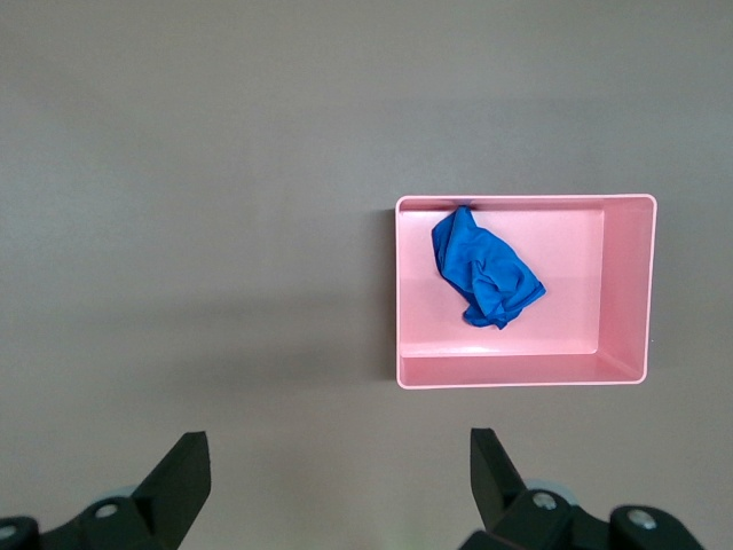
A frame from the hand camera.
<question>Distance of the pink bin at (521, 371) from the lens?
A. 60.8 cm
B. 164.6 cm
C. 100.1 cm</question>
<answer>A.</answer>
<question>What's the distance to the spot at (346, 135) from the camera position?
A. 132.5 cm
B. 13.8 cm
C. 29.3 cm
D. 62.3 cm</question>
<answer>D.</answer>
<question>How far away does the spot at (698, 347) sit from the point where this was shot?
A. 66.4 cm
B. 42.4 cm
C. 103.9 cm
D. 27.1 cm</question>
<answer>A.</answer>
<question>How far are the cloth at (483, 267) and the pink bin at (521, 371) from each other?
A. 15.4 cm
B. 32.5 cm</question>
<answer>A.</answer>
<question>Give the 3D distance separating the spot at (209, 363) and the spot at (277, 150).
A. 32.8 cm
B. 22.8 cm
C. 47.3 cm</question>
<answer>A.</answer>
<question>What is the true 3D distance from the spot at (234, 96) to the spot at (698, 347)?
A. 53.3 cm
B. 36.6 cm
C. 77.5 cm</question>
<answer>C.</answer>
